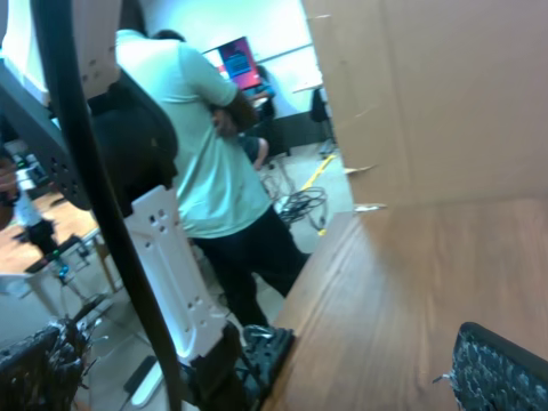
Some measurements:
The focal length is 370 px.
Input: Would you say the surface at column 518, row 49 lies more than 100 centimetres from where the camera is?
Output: No
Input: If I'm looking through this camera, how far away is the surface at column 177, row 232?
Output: Approximately 34.0 centimetres
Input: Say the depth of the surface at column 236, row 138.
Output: Approximately 122.4 centimetres
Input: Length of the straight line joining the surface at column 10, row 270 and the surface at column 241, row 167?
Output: Approximately 94.6 centimetres
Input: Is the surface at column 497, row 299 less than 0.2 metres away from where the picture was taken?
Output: No
